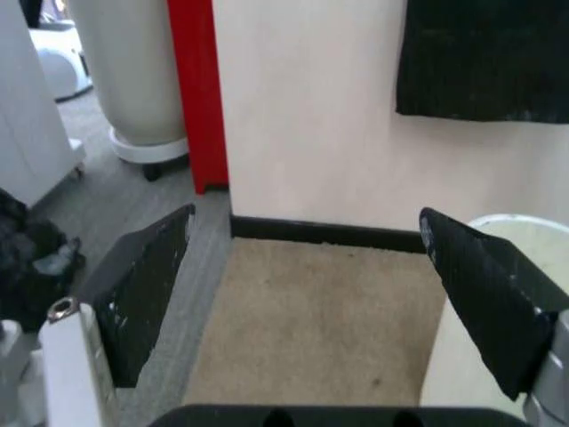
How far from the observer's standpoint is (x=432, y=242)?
0.377 ft

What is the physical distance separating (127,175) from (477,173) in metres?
1.106

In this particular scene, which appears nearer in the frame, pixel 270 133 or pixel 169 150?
pixel 270 133

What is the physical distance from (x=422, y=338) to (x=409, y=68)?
425 millimetres

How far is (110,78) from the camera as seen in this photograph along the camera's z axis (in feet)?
2.804

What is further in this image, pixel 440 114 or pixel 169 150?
pixel 169 150

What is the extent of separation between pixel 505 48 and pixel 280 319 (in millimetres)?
591

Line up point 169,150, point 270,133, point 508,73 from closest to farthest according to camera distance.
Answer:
point 508,73 → point 270,133 → point 169,150

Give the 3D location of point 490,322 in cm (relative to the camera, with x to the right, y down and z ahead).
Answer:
(6.3, 2.4, 8.6)

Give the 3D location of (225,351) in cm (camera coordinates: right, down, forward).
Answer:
(-12.5, 22.3, 62.7)

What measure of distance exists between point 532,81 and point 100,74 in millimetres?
1070

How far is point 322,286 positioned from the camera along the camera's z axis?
2.358 feet

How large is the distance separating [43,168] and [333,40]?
887 mm

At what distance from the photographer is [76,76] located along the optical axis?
1542mm

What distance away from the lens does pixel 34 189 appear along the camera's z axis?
2.724ft

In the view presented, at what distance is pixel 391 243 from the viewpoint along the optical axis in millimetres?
778

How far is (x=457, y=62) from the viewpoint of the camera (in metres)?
0.532

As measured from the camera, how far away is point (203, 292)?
0.733 m

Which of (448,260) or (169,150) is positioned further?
(169,150)

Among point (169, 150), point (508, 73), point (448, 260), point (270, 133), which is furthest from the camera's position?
point (169, 150)

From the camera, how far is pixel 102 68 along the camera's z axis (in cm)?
84.8

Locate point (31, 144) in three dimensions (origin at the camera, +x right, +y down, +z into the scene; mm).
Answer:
(-724, -153, 819)

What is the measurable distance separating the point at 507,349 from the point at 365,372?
1.815 feet
